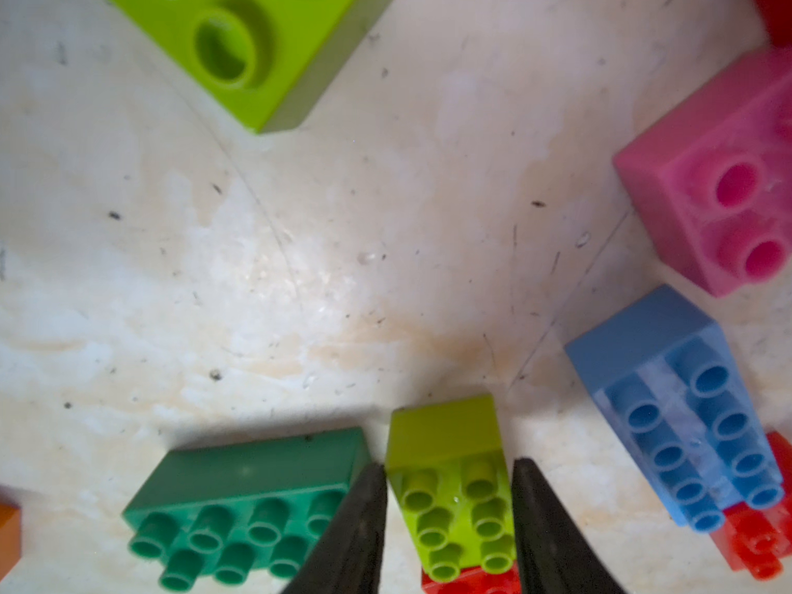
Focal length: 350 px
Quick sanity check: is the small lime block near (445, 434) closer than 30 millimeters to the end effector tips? yes
